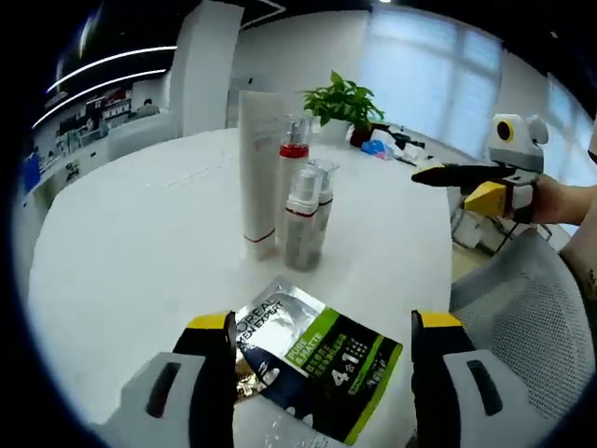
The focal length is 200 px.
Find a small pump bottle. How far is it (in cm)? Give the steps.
Location: (301, 204)
Edge pixels: (286, 215), (314, 219)
Size in the image = sqrt((314 - 286)**2 + (219 - 215)**2) = 28 px
Actual size ~ 2.7 cm
Depth = focal length * actual size / size in the image = 200 * 2.7 / 28 = 19.3 cm
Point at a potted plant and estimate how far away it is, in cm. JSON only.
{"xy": [342, 105], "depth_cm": 74.5}
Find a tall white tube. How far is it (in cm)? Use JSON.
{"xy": [262, 109], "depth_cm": 14.1}
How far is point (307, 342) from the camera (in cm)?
16.0
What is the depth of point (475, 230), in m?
1.588
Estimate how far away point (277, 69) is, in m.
2.045
